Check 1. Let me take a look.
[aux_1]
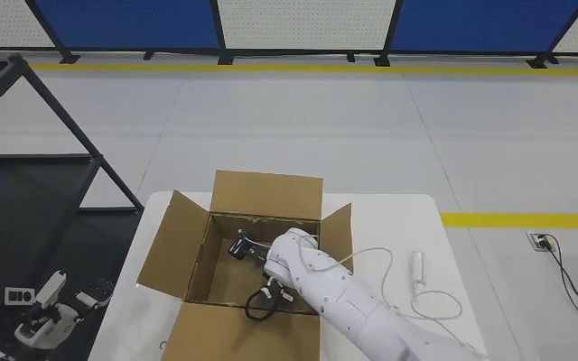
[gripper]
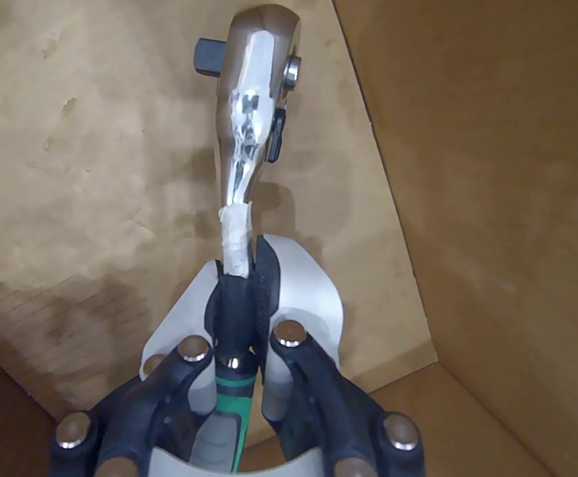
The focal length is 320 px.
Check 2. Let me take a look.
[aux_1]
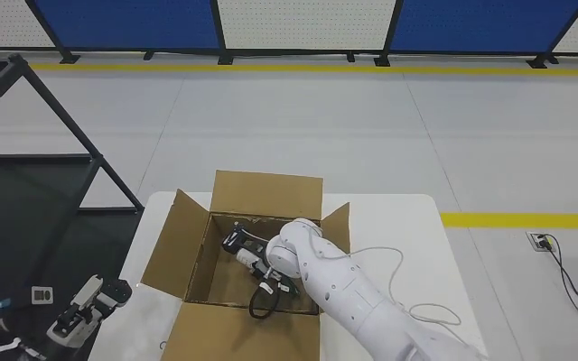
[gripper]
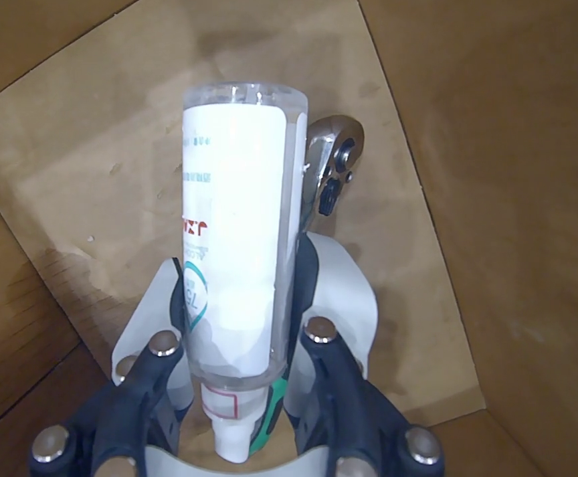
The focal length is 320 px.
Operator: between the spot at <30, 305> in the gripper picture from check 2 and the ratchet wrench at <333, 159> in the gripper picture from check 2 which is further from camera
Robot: the spot at <30, 305> in the gripper picture from check 2
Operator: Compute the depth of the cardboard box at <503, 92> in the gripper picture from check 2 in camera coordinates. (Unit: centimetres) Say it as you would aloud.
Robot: nine centimetres
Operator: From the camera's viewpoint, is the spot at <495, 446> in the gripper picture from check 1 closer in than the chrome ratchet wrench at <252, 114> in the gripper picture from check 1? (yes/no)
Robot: no
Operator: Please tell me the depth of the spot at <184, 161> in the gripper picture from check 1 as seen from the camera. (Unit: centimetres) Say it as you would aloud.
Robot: thirteen centimetres
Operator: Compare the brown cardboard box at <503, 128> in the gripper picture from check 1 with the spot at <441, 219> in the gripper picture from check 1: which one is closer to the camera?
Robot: the brown cardboard box at <503, 128> in the gripper picture from check 1
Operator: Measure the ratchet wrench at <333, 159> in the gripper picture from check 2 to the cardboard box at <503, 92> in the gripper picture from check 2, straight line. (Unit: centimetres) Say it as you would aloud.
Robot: six centimetres
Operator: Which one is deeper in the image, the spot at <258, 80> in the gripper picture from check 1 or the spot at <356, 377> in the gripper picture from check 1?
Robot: the spot at <356, 377> in the gripper picture from check 1
